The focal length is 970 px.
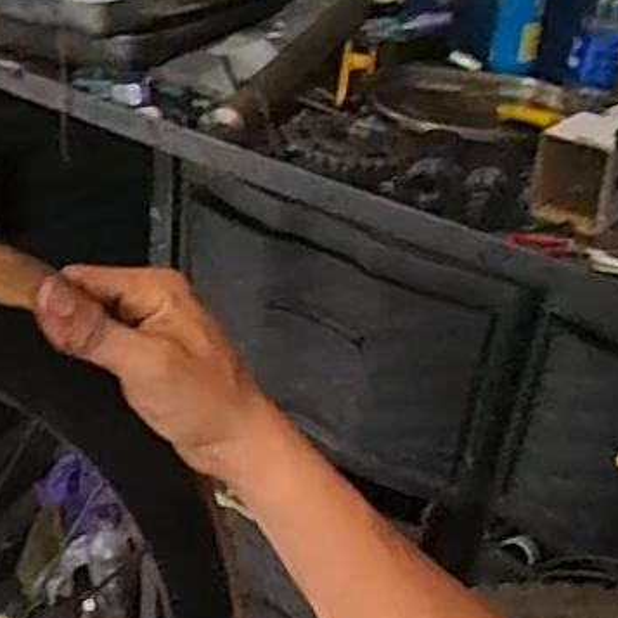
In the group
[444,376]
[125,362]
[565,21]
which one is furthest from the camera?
[565,21]

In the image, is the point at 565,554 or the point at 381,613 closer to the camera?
the point at 381,613

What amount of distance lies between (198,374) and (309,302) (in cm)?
40.9

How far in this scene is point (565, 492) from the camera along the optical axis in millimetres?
803

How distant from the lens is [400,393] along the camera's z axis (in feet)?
2.746

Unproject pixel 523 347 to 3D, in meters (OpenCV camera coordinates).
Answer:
(0.166, 0.030, 0.762)

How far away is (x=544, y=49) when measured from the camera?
102.7 centimetres

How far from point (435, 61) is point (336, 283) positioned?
39.5 centimetres

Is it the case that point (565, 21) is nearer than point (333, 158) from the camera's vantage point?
No

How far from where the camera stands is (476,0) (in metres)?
1.050

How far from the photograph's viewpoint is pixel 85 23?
844mm

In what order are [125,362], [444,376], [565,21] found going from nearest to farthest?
[125,362] < [444,376] < [565,21]

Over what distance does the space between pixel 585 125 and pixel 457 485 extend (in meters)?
0.316

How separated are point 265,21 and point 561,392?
20.00 inches

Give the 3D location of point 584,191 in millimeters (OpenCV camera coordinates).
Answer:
(214, -91, 765)

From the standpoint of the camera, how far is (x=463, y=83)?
1.073m

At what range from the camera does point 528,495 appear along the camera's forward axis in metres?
0.814

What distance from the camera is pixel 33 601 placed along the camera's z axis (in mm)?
1418

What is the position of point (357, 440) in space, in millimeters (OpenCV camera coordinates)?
(44, 120, 884)

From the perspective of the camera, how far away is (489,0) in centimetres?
103.8

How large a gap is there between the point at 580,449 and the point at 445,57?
50.2 cm

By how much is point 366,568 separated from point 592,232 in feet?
1.389

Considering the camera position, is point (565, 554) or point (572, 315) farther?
point (565, 554)
